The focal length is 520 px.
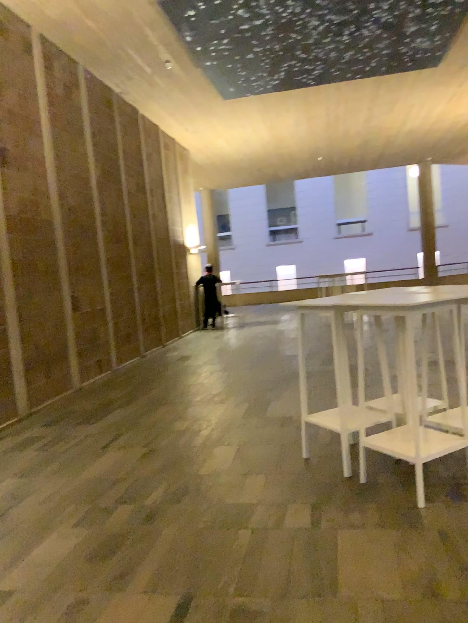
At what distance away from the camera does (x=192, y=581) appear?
2436mm

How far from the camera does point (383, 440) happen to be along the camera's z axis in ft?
10.9

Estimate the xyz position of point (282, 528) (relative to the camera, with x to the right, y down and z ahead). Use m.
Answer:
(0.28, 1.24, 2.86)

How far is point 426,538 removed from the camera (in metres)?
2.62

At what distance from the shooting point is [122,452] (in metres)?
4.35

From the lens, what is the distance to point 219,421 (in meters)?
4.97

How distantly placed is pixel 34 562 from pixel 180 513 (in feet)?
2.76

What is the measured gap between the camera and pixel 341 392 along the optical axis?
386 centimetres

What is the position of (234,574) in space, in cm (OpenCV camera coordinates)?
(1, 128, 246)

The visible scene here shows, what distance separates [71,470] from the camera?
160 inches

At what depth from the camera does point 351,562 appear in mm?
2459

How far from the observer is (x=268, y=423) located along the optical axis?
4762 mm

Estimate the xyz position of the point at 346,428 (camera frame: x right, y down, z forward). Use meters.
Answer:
(0.77, 0.84, 3.50)

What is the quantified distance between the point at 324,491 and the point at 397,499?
0.45 metres

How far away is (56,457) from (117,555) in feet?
6.13
